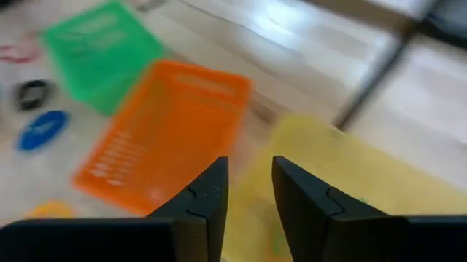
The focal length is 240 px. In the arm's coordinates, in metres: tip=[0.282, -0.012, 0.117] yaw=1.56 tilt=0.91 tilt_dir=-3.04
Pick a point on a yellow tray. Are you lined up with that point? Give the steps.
Yellow tray: pixel (404, 192)
Where the gripper would land if lowered straight down: (263, 223)
Gap right in the image ≈ 0.135 m
Gap up in the image ≈ 0.025 m
Image right, in the arm's axes = (cos(yaw), sin(yaw)) = (cos(1.56), sin(1.56)) = (0.011, 1.000)
Image up, in the arm's axes = (-sin(yaw), cos(yaw)) = (-1.000, 0.011)
Move = gap right · image right + gap up · image up = 0.135 · (0.011, 1.000) + 0.025 · (-1.000, 0.011) = (-0.024, 0.135) m
Goal = tip + move = (0.282, -0.012) + (-0.024, 0.135) = (0.258, 0.123) m
Distance to move = √((-0.024)² + 0.135²) = 0.137 m
Lined up (within 0.02 m)? 0.137 ≥ 0.02, so no
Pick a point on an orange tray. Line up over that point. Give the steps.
Orange tray: pixel (172, 131)
Where the gripper would land if lowered straight down: (263, 223)
Gap right in the image ≈ -0.099 m
Gap up in the image ≈ 0.101 m
Image right, in the arm's axes = (cos(yaw), sin(yaw)) = (cos(1.56), sin(1.56)) = (0.011, 1.000)
Image up, in the arm's axes = (-sin(yaw), cos(yaw)) = (-1.000, 0.011)
Move = gap right · image right + gap up · image up = -0.099 · (0.011, 1.000) + 0.101 · (-1.000, 0.011) = (-0.102, -0.098) m
Goal = tip + move = (0.282, -0.012) + (-0.102, -0.098) = (0.180, -0.110) m
Distance to move = √((-0.102)² + (-0.098)²) = 0.141 m
Lined up before moving (within 0.02 m)? 0.141 ≥ 0.02, so no
